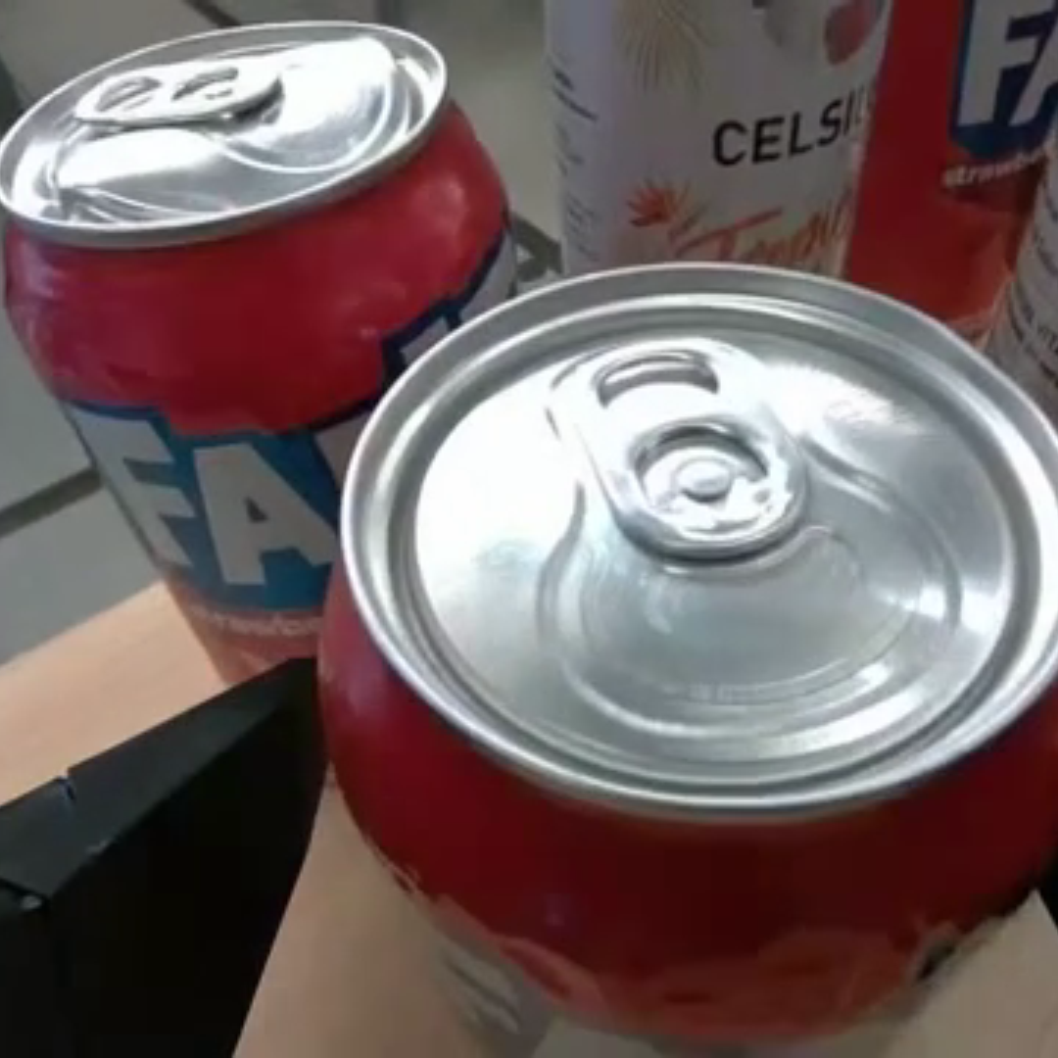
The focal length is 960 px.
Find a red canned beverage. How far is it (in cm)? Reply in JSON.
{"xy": [254, 195], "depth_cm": 10.3}
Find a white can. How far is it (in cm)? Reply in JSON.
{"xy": [709, 89], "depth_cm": 14.3}
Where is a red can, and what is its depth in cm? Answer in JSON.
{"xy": [985, 57], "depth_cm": 19.5}
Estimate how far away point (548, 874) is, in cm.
6.4
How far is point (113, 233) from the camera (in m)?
0.099
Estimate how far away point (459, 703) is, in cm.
6.3
